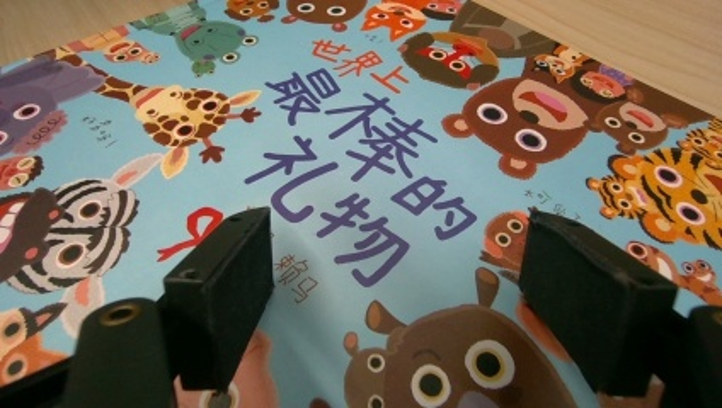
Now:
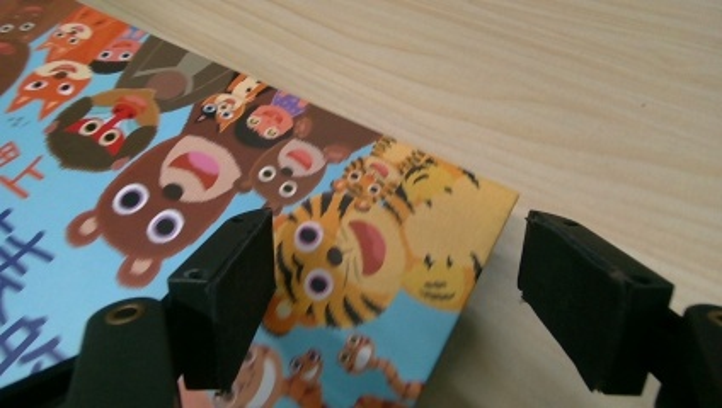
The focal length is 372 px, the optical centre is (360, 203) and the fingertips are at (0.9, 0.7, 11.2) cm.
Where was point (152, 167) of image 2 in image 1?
[503, 95]
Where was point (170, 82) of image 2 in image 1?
[498, 37]
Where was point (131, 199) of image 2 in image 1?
[493, 114]
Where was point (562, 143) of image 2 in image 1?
out of view
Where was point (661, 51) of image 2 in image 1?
out of view
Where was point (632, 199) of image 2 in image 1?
out of view
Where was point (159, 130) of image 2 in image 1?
[500, 69]
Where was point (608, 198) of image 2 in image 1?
out of view
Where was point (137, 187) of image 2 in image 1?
[495, 107]
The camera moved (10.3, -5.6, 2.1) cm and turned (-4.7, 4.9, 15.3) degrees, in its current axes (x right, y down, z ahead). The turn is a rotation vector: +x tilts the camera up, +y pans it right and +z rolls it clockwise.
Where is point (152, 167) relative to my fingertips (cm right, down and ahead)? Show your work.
In image 1: (503, 95)
Lens distortion: small
Corrected for the turn = (503, 95) rotated by (4.7, -4.9, -15.3) degrees = (434, 34)
Disparity in x = 434 - 152 = 282 px
Pixels from centre = 434 - 360 = 74 px
Depth = (focal length × move right - pixels from centre × move ahead) / disparity = (372 × 10.3 - 74 × 2.1) / 282 = (3831.6 - 155.4) / 282 = 3676.2 / 282 = 13.0 cm
Right of the camera = (x - centre x) × depth / focal length = (152 - 360) × 13.0 / 372 = -7.3 cm
Down from the camera = (y - centre y) × depth / focal length = (167 - 203) × 13.0 / 372 = -1.3 cm
Offset = (right, down, depth) - fingertips = (-7.3, -1.3, 13.0) - (0.9, 0.7, 11.2) = (-8.2, -2.0, 1.8) cm
Between the fingers? no
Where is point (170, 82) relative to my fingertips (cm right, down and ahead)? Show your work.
In image 1: (498, 37)
Lens distortion: small
Corrected for the turn = (498, 37) rotated by (4.7, -4.9, -15.3) degrees = (415, -24)
Disparity in x = 415 - 170 = 245 px
Pixels from centre = 415 - 360 = 55 px
Depth = (focal length × move right - pixels from centre × move ahead) / disparity = (372 × 10.3 - 55 × 2.1) / 245 = (3831.6 - 115.5) / 245 = 3716.1 / 245 = 15.2 cm
Right of the camera = (x - centre x) × depth / focal length = (170 - 360) × 15.2 / 372 = -7.8 cm
Down from the camera = (y - centre y) × depth / focal length = (82 - 203) × 15.2 / 372 = -4.9 cm
Offset = (right, down, depth) - fingertips = (-7.8, -4.9, 15.2) - (0.9, 0.7, 11.2) = (-8.7, -5.6, 4.0) cm
Between the fingers? no
